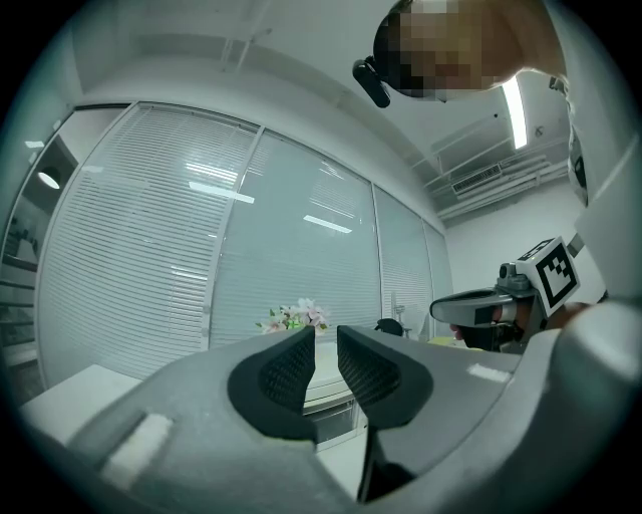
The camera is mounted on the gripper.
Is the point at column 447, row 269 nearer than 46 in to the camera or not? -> Nope
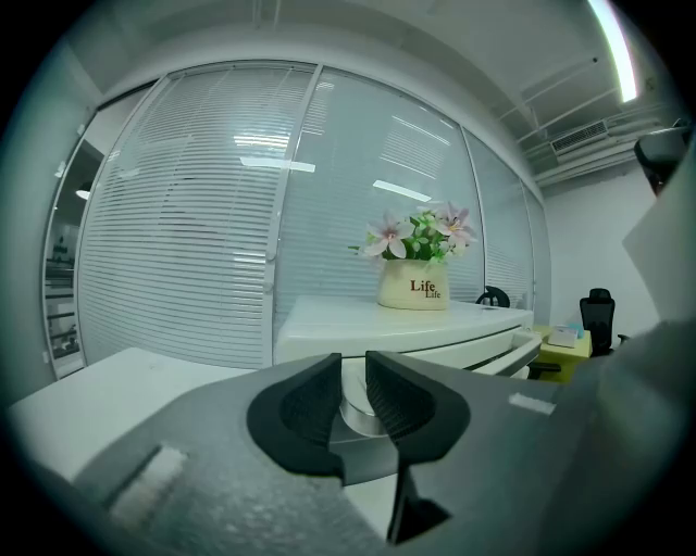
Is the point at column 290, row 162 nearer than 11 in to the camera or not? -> Nope
